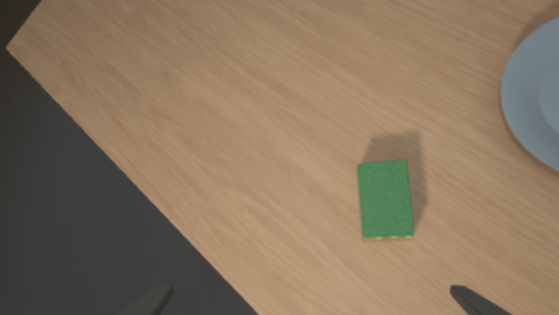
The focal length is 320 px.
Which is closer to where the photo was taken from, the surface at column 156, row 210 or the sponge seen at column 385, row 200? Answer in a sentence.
The sponge seen at column 385, row 200 is closer.

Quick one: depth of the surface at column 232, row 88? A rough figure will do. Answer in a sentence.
It's about 0.53 m away.

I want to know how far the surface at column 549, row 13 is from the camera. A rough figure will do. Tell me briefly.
Looks like 0.39 m.

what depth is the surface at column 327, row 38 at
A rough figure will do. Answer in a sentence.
The depth is 0.49 m.

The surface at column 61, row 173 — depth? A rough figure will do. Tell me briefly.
Somewhere near 1.59 m.

